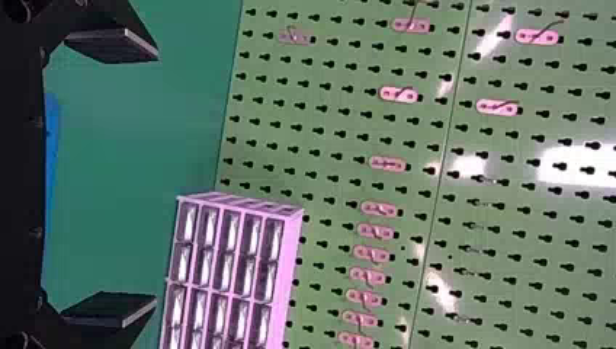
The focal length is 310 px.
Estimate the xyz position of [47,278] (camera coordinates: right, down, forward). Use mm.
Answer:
(-298, 117, 356)

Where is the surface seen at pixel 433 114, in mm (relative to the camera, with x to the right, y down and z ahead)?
(269, -132, 663)

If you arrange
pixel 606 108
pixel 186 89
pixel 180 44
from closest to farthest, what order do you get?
1. pixel 180 44
2. pixel 186 89
3. pixel 606 108

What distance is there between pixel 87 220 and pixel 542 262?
32.89 inches

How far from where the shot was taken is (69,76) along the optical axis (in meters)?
0.342

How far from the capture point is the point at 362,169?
689 millimetres

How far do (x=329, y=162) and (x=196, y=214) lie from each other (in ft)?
0.979

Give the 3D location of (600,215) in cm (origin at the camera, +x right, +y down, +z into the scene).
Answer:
(58.4, 7.8, 61.8)

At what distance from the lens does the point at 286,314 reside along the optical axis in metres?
0.722

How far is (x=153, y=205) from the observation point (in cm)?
52.6

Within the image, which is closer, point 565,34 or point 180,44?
point 180,44

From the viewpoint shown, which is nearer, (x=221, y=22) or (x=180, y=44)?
(x=180, y=44)

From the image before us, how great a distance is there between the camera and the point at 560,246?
631mm

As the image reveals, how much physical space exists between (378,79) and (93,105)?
0.527 m

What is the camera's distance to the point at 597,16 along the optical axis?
61.3 cm

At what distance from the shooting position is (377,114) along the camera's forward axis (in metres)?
0.681

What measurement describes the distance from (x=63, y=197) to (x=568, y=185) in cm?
85.2

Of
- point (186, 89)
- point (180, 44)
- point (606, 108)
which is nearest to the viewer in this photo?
point (180, 44)

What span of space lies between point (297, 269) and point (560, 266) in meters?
0.545

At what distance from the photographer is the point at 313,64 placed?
0.700 meters

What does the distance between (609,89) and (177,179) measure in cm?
85.5

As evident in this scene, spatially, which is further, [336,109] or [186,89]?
[336,109]

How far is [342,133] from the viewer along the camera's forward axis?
2.385 ft
